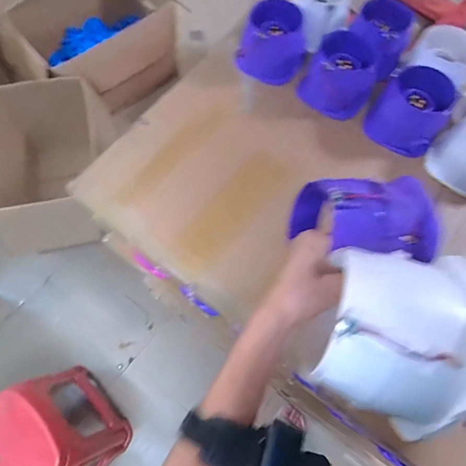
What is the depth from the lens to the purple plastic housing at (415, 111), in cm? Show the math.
Opposite edges: (439, 71), (386, 148)
Actual size across the view ≈ 17.8 cm
Size in the image = √((439 − 386)² + (148 − 71)²) = 93 px
Focal length ≈ 350 px
Distance = focal length × actual size / size in the image = 350 × 17.8 / 93 = 67.0 cm
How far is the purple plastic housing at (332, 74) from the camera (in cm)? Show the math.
Opposite edges: (363, 37), (320, 112)
Actual size across the view ≈ 17.5 cm
Size in the image = √((363 − 320)² + (112 − 37)²) = 86 px
Distance = focal length × actual size / size in the image = 350 × 17.5 / 86 = 71.2 cm
